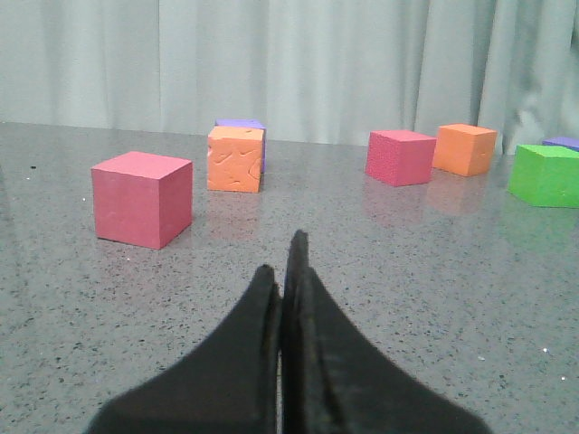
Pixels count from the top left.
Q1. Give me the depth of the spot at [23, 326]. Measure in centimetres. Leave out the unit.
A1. 26.4

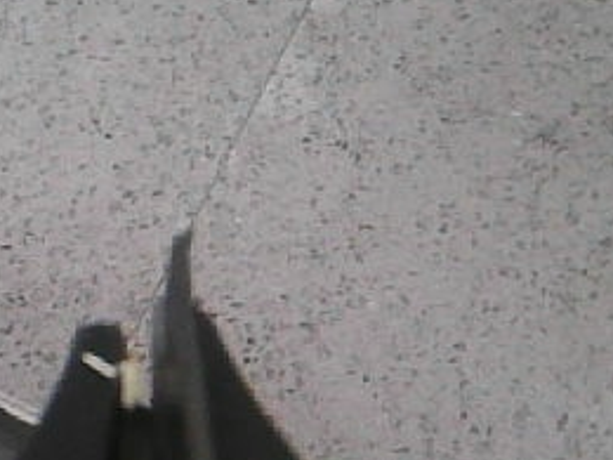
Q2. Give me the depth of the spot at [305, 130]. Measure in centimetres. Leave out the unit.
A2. 35.5

